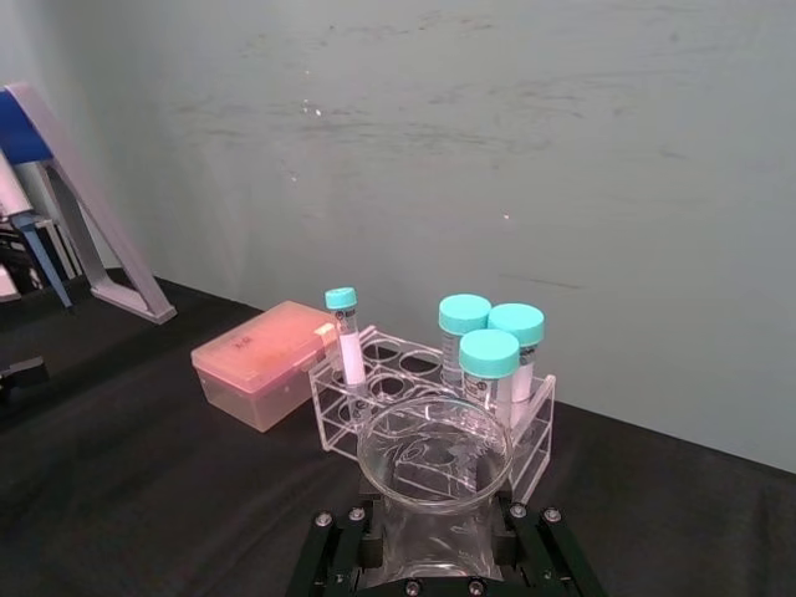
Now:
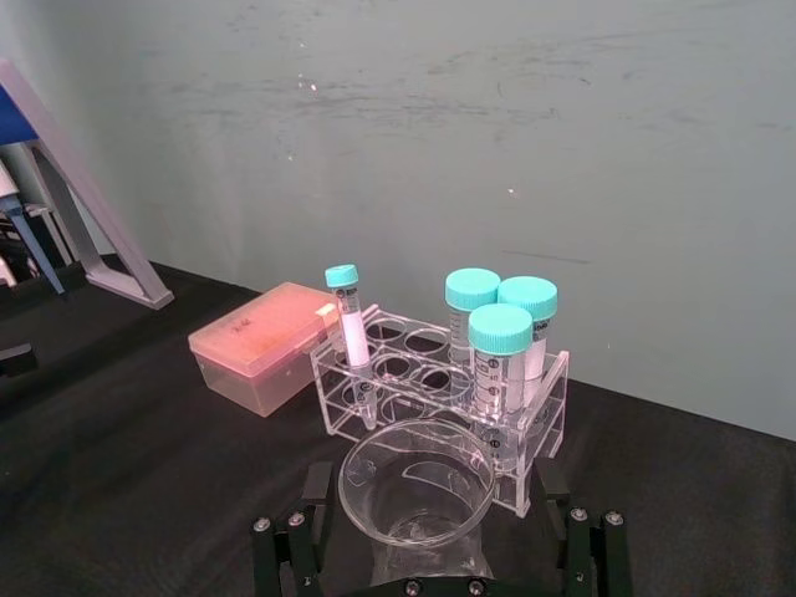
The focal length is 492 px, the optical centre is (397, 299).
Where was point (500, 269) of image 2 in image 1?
[492, 295]
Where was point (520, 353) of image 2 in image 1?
[508, 377]
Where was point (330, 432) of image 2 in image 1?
[325, 448]
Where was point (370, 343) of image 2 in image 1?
[366, 363]
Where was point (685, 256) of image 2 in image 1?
[674, 285]
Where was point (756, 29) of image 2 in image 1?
[737, 73]
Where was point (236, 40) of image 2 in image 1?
[245, 65]
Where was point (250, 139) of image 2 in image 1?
[255, 160]
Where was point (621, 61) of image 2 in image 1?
[612, 98]
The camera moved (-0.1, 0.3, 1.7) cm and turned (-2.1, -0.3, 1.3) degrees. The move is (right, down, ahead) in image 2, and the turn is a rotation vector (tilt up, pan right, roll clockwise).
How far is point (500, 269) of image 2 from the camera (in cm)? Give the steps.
Match in image 1: (492, 295)
Lens distortion: small
Without the rotation = (492, 295) rotated by (2.1, 0.3, -1.3) degrees = (494, 275)
Disparity in x = 494 − 500 = -6 px, too small to triangulate
Depth ≈ 71.5 cm
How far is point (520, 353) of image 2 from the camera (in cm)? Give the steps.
Match in image 1: (508, 377)
Lens distortion: small
Without the rotation = (508, 377) rotated by (2.1, 0.3, -1.3) degrees = (512, 356)
Disparity in x = 512 − 520 = -8 px, too small to triangulate
Depth ≈ 25.9 cm
